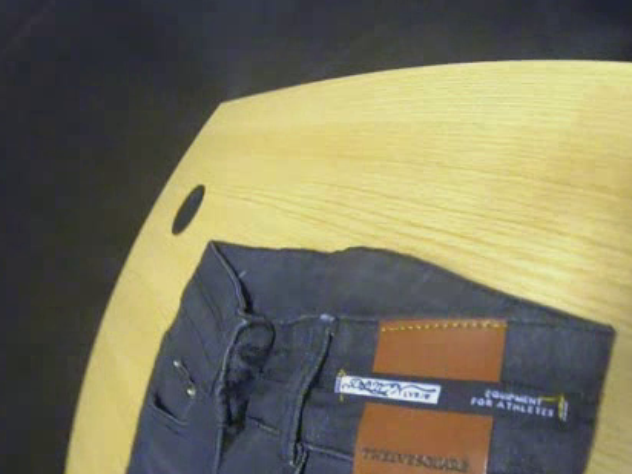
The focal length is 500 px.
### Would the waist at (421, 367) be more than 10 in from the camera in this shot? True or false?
false

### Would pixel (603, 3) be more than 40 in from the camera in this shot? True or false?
false

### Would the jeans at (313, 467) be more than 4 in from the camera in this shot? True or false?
true

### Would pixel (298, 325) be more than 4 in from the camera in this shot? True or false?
true

